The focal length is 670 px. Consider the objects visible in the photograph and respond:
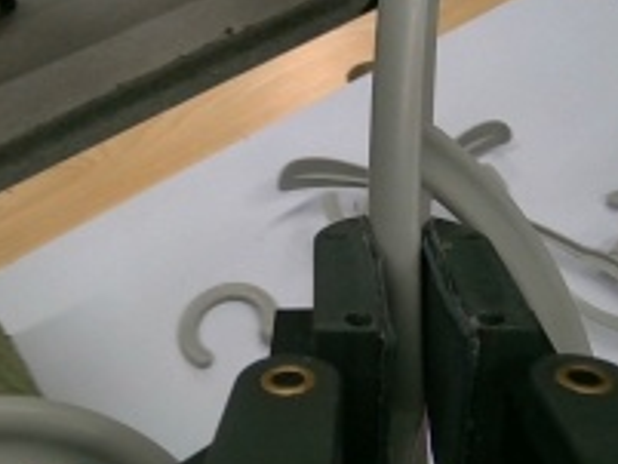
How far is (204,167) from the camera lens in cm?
51.6

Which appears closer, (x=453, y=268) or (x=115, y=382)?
(x=453, y=268)

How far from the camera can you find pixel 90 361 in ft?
1.363

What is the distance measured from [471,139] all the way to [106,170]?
0.955 feet

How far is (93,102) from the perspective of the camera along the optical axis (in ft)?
4.970

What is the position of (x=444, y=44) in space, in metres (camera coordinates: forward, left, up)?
(0.602, -0.123, 0.170)

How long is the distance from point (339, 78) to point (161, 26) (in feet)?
4.027

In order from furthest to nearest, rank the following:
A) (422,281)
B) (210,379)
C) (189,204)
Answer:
(189,204), (210,379), (422,281)

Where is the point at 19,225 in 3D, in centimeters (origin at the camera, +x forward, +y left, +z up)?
(50.7, 21.8, 0.5)

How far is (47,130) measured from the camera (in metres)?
1.463

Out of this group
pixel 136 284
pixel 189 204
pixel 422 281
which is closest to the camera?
pixel 422 281

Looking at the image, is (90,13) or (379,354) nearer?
(379,354)

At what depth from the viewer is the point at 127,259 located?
1.522 feet

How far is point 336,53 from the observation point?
623mm

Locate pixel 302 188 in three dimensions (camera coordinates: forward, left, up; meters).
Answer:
(0.496, 0.004, 0.032)

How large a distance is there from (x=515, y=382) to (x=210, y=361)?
1.144ft

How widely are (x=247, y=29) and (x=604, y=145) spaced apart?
129.0cm

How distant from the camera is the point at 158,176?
538mm

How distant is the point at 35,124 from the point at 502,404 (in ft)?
5.113

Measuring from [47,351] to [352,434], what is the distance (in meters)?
0.387

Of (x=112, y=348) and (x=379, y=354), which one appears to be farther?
(x=112, y=348)

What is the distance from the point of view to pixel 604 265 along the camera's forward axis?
1.412 ft

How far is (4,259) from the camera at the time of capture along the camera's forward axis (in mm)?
485
